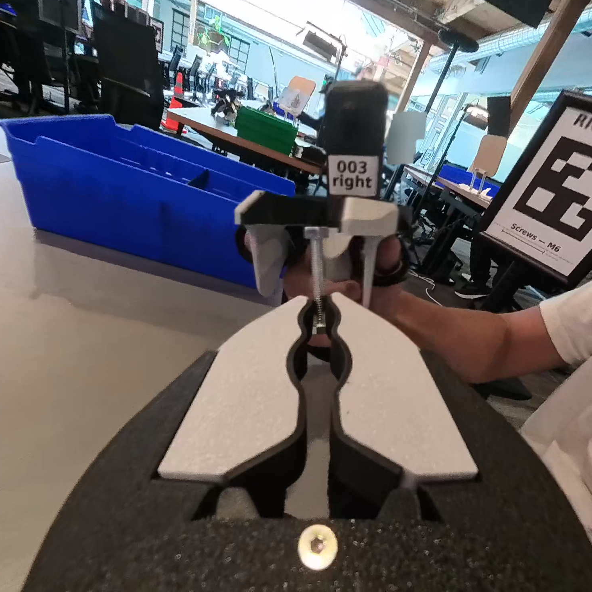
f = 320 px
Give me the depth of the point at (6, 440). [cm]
19.2 cm from the camera.
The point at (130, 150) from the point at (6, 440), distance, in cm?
Around 45.6 cm.
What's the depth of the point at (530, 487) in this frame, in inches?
Somewhere near 2.1 in.
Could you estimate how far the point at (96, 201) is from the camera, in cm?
I'd estimate 36.7 cm.
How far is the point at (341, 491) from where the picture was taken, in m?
The camera is 0.214 m from the point at (341, 491).
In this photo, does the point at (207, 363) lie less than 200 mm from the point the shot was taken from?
yes
